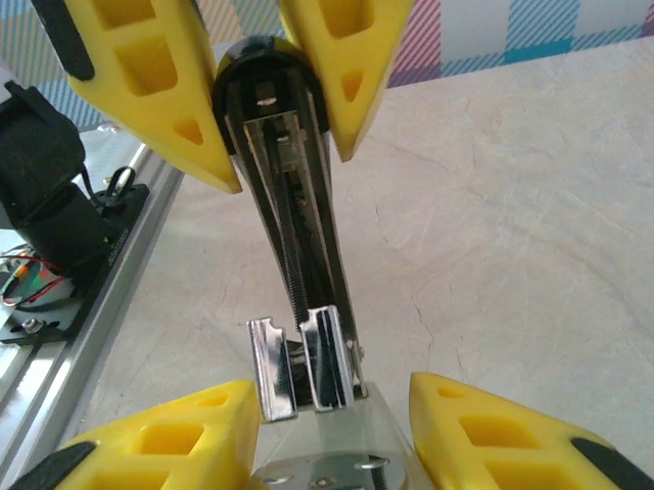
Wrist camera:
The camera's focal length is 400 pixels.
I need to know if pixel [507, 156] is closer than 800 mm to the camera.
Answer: Yes
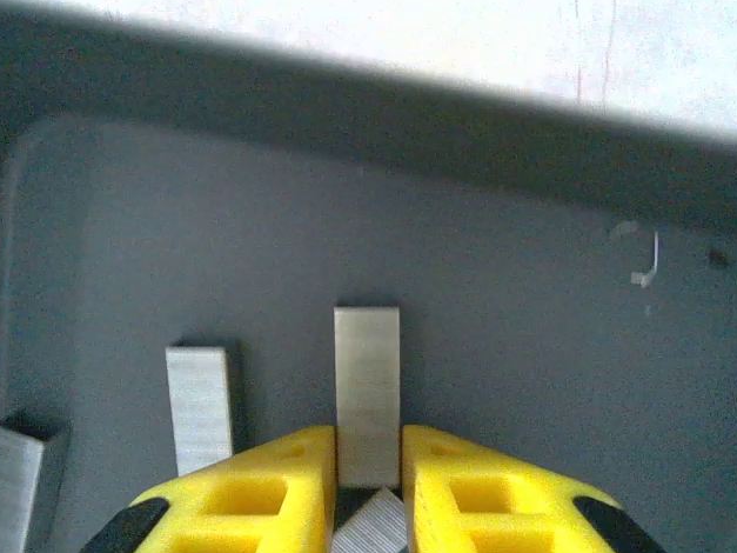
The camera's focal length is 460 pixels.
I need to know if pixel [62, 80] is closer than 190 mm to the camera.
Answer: Yes
